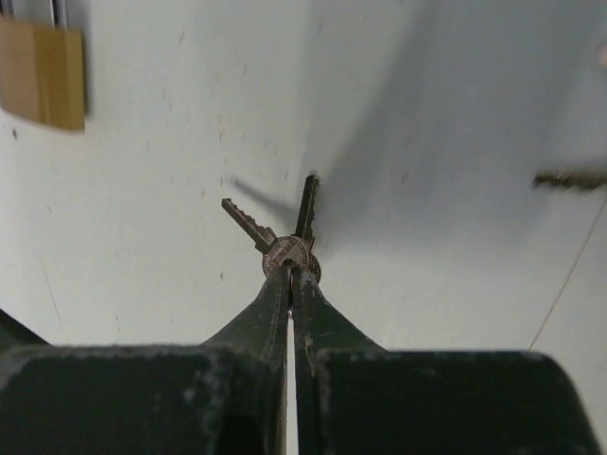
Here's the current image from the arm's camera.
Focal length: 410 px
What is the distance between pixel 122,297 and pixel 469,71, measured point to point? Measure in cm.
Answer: Approx. 20.3 cm.
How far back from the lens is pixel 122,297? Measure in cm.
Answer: Approx. 22.6 cm.
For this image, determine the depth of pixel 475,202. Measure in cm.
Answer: Approx. 12.7 cm.
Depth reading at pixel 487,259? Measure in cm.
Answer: Approx. 13.0 cm.
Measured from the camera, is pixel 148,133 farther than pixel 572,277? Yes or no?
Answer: Yes.
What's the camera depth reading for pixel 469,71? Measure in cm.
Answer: Approx. 11.7 cm.
